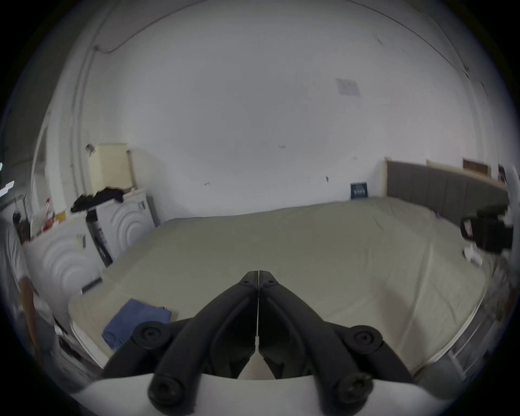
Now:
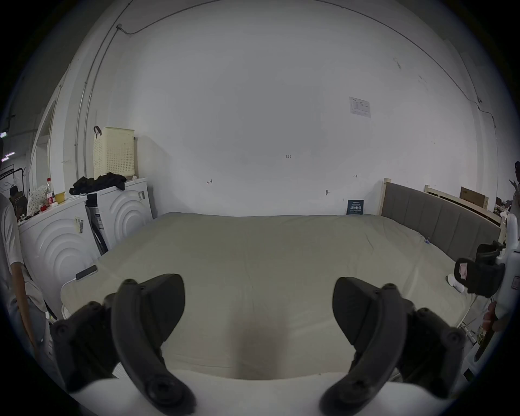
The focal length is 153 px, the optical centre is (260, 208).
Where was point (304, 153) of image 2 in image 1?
[298, 141]
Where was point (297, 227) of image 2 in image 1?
[301, 217]
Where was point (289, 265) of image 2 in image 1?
[295, 257]
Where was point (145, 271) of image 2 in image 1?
[150, 279]
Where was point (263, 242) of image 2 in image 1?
[266, 237]
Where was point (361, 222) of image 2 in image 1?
[367, 205]
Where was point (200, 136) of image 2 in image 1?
[192, 139]
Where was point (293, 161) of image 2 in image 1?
[289, 151]
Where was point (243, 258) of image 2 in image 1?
[246, 254]
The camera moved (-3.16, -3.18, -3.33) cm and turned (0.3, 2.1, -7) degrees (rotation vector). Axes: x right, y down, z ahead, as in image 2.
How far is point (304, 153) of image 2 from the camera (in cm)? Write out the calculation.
In image 1: (298, 141)
Lens distortion: too large to triangulate
Depth by eye ≈ 114.1 cm
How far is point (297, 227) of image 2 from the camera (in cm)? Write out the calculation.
In image 1: (301, 217)
Lens distortion: small
Corrected for the turn = (301, 217) rotated by (-0.3, -2.1, 7) degrees = (294, 222)
Disparity in y = 222 − 227 = -5 px, too small to triangulate
Depth by eye ≈ 98.7 cm
